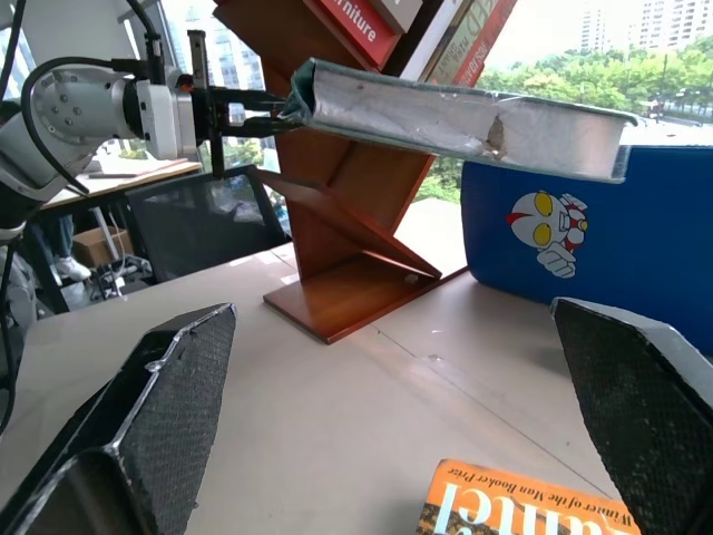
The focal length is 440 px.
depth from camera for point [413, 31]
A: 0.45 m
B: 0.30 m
A
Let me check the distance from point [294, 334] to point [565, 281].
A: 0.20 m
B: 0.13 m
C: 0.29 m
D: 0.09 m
C
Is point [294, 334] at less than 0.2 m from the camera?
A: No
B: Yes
A
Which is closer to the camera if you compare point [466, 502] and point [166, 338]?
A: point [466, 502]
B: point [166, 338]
B
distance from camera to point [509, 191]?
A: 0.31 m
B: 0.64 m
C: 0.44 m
C
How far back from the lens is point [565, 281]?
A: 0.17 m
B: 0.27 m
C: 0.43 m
C
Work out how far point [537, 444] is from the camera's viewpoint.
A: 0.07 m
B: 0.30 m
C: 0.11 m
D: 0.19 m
B
